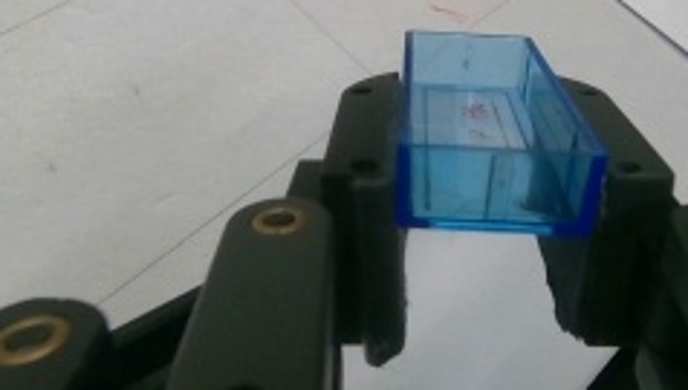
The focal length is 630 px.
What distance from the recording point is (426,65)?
0.442ft

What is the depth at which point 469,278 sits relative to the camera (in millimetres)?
183

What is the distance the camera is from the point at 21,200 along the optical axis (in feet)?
0.614

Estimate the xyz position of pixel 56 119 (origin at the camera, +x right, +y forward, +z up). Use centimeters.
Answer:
(-8.5, 19.9, 2.3)

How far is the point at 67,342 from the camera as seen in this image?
6.6cm

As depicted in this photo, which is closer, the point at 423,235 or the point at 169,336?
the point at 169,336

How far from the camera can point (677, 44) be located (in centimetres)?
22.4

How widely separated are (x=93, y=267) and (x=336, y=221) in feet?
0.377

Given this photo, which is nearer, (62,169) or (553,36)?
(62,169)

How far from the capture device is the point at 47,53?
0.208 metres

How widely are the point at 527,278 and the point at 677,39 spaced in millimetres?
119

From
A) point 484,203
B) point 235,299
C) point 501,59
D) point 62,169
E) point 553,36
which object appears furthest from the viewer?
point 553,36

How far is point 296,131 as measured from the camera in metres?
0.201

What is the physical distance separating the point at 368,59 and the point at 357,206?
0.450ft

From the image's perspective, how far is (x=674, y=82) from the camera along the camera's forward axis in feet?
0.712

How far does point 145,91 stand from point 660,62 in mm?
180

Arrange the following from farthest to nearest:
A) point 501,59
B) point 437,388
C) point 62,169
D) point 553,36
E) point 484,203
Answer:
1. point 553,36
2. point 62,169
3. point 437,388
4. point 501,59
5. point 484,203

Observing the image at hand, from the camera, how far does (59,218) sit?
0.185m

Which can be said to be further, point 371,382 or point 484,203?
point 371,382

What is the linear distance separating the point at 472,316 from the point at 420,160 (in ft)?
0.326

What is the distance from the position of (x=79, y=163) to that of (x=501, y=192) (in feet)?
0.469

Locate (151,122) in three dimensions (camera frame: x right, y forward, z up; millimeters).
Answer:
(-57, 200, 22)

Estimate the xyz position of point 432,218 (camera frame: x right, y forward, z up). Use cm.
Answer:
(1.3, 9.2, -0.3)
